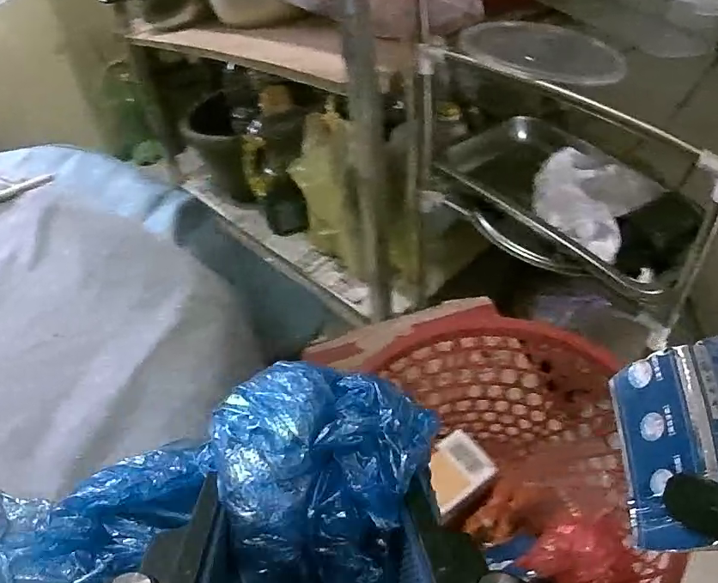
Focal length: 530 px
Depth reading at point (x=522, y=543), in m? Round it. Reply in plain English.
0.33 m or so.
Depth reading at point (x=23, y=220), in m? Round it. Reply in plain English.
0.40 m or so.
Depth reading at point (x=563, y=281), in m? Round it. Reply in plain English.
0.73 m or so.
Depth reading at point (x=477, y=123), in m? Round it. Reply in plain English.
0.88 m or so.
Depth reading at point (x=403, y=96), in m? Round it. Reply in plain English.
0.55 m or so.
Depth reading at point (x=330, y=198), in m? Round it. Reply in plain English.
0.76 m or so.
